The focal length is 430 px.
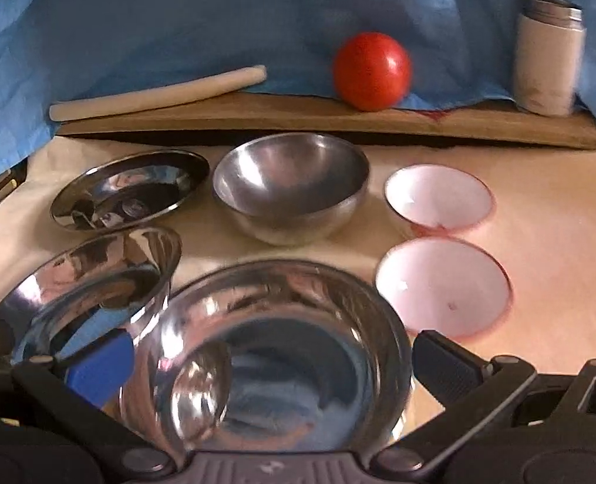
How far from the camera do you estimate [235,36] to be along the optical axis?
1.338ft

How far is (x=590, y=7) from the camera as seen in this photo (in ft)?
0.916

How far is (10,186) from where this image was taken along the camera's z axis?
45.1 centimetres

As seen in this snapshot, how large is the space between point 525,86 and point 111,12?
419 mm

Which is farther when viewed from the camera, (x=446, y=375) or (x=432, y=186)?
(x=432, y=186)

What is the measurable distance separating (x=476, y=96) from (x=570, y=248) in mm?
156

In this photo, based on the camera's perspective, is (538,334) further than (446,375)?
Yes

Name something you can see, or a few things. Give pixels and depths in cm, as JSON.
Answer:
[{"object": "steel bowl", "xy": [292, 185], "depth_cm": 38.2}, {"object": "wooden ledge", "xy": [327, 123], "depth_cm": 37.6}, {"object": "smaller steel plate", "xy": [130, 188], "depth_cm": 43.2}, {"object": "tilted steel plate", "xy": [92, 285], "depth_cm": 32.0}, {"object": "red tomato", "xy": [372, 70], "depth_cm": 35.1}, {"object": "white bowls", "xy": [441, 197], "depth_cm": 36.6}]

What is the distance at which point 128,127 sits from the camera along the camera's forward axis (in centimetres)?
42.9

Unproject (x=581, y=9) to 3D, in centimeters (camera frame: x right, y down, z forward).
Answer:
(24.3, -19.0, 27.1)

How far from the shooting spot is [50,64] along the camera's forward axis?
0.409 m

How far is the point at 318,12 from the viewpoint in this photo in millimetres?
361

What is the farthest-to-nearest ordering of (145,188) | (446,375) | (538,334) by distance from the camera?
(145,188), (538,334), (446,375)

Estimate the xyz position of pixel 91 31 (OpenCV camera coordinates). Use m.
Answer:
(-0.225, -0.230, 0.399)

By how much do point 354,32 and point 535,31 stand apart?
16.4 cm

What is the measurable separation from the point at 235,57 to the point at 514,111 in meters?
0.283

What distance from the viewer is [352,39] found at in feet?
1.170

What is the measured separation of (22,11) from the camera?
30.9 cm
